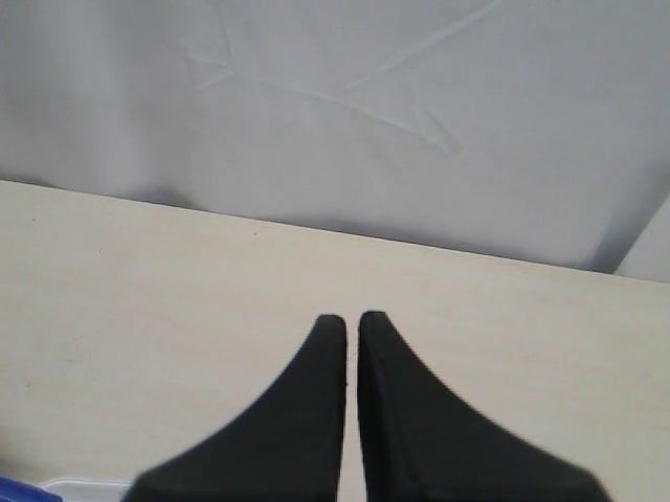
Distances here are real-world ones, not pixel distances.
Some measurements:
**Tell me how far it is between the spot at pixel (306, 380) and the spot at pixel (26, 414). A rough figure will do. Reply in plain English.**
42 cm

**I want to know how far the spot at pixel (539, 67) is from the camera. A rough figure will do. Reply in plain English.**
About 48 cm.

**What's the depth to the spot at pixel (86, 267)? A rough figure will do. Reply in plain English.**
I'd estimate 53 cm.

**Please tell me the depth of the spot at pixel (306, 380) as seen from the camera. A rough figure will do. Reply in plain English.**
About 8 cm.

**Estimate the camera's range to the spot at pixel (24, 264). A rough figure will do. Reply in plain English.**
I'd say 53 cm.

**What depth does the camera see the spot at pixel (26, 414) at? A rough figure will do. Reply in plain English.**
Looks like 41 cm.

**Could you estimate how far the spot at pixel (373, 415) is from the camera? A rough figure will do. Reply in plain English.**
About 9 cm.

